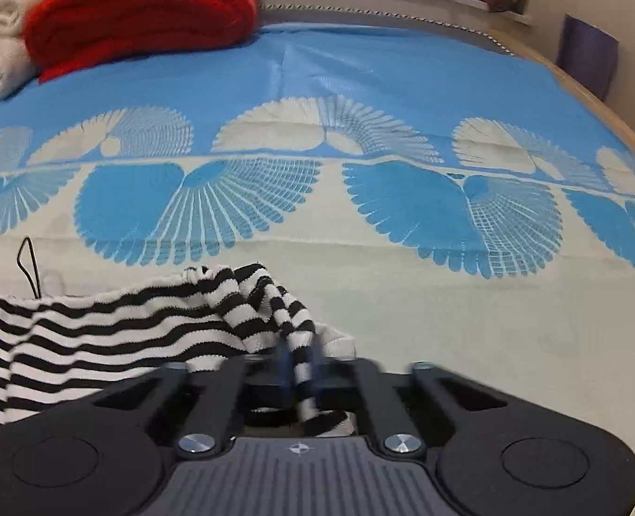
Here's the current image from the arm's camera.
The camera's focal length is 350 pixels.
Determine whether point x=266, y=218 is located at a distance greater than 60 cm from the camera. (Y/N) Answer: N
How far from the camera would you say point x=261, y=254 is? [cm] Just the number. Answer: 29.4
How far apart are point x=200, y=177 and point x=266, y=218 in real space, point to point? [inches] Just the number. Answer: 3.9
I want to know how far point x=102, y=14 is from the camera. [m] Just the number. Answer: 0.522
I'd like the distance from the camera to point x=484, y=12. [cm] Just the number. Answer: 89.6
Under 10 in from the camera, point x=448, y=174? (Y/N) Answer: N
